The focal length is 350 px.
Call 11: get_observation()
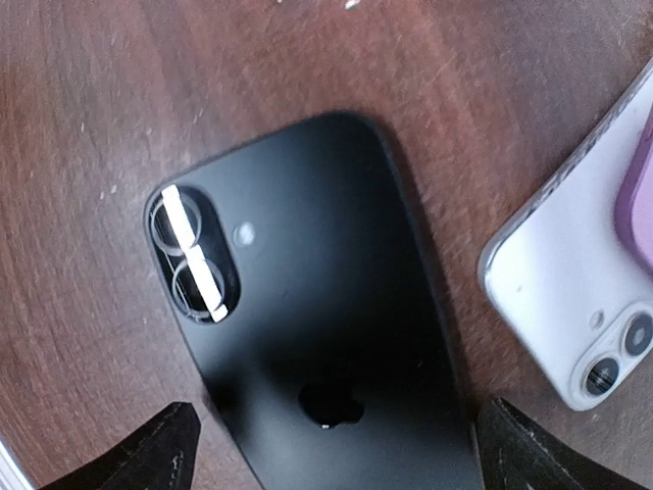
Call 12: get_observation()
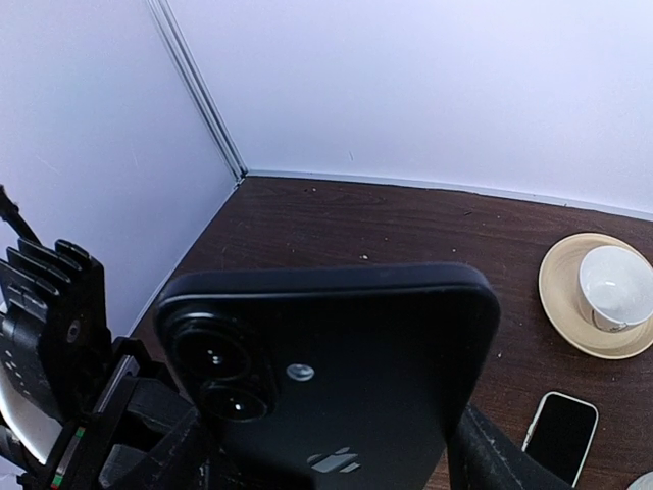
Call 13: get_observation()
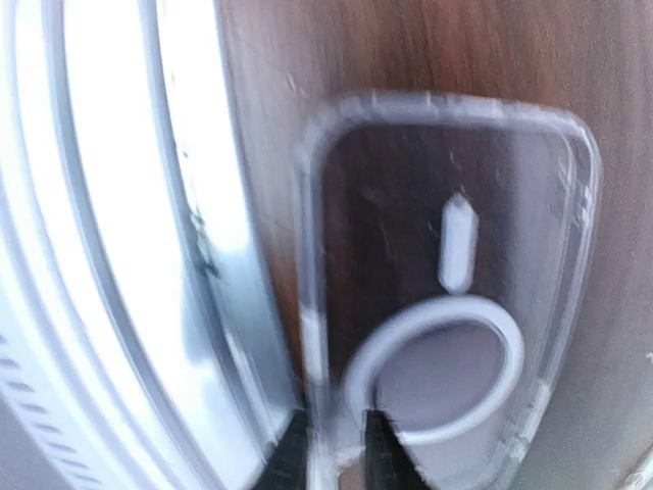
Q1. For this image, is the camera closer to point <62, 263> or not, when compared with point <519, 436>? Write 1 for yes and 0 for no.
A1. 1

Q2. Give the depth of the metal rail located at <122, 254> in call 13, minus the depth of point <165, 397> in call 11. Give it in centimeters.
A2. -2.9 cm

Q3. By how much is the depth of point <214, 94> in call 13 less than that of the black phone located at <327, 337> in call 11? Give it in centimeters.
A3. 2.2 cm

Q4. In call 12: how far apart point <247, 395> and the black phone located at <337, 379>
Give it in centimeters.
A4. 2.1 cm

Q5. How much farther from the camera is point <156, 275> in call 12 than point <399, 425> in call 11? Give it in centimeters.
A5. 56.8 cm

